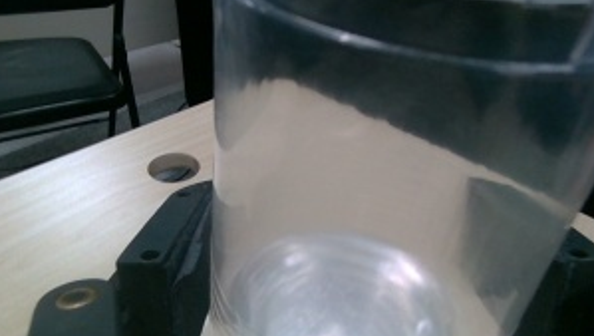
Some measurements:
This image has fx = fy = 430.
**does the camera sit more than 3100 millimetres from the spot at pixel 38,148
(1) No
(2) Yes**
(1)

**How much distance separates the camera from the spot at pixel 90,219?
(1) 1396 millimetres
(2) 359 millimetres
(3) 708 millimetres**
(2)

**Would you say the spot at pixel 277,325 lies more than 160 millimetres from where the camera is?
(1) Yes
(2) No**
(2)

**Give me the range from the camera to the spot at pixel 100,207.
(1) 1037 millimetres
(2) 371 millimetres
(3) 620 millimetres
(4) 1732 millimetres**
(2)

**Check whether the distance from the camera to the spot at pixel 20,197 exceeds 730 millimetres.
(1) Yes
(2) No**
(2)

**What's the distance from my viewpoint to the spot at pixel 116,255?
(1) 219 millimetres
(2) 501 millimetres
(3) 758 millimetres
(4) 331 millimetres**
(4)

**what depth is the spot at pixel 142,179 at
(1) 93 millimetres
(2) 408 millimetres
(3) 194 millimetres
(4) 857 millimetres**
(2)

